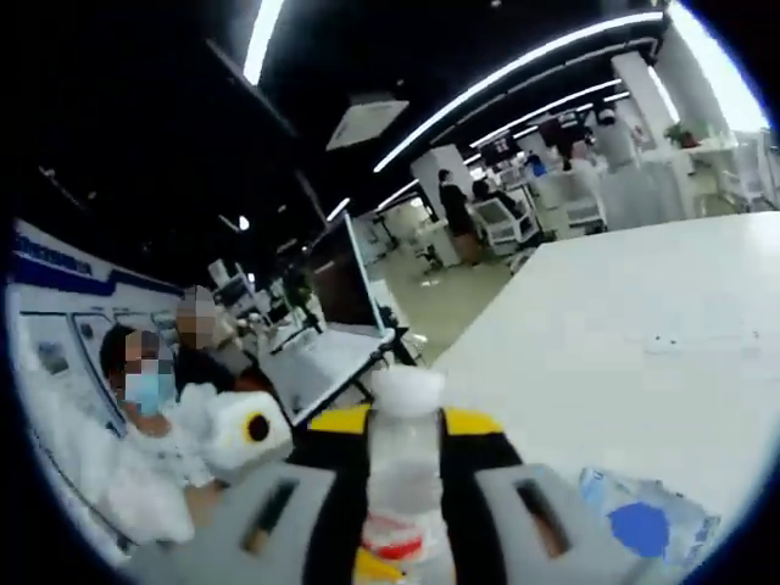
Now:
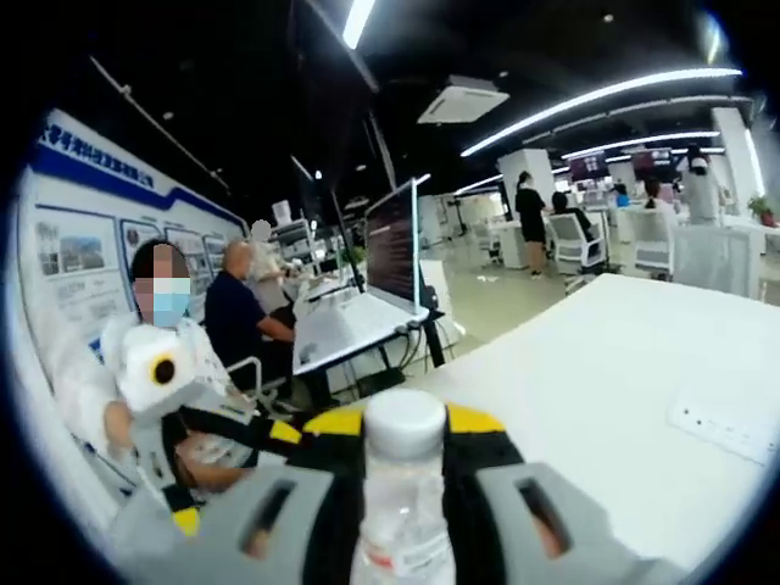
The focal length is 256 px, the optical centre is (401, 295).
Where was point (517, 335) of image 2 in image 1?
[478, 325]
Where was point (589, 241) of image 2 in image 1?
[518, 218]
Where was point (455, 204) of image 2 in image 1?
[379, 220]
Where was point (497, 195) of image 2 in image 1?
[418, 200]
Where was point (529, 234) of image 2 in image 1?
[459, 229]
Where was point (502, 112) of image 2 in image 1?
[405, 119]
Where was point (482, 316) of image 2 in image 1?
[436, 318]
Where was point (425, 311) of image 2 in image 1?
[391, 331]
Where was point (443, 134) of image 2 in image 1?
[353, 155]
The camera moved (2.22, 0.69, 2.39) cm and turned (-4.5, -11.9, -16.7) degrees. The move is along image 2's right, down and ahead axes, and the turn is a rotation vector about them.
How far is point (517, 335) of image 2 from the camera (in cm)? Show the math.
Match in image 1: (478, 325)
Lens distortion: too large to triangulate
Depth: about 57.8 cm
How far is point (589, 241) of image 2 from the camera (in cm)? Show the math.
Match in image 1: (518, 218)
Lens distortion: too large to triangulate
Depth: about 207.0 cm
